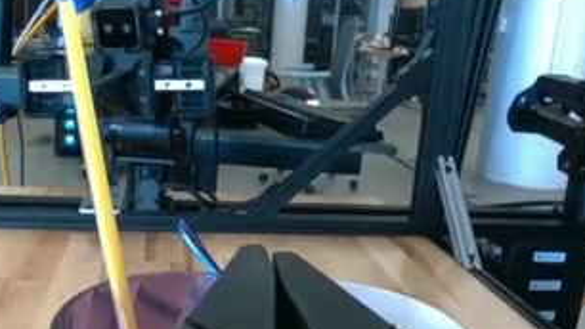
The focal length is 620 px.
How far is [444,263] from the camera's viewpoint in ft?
1.775

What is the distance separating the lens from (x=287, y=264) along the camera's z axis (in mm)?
99

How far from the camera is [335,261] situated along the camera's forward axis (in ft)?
1.708

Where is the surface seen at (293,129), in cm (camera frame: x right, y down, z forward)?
(-0.1, -4.6, 81.4)

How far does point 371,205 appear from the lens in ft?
2.134

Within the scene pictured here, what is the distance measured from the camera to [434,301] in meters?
0.476

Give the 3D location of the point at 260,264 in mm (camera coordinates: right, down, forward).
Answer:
(-5, 16, 97)

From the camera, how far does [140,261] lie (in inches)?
19.07

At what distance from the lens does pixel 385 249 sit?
553 mm

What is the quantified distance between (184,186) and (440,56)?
32.5 cm

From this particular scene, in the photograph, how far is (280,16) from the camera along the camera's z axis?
3.551m

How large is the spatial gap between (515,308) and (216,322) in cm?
44.8

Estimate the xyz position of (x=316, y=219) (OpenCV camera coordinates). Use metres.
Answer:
(0.021, 0.051, 0.591)

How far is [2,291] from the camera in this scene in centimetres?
42.1
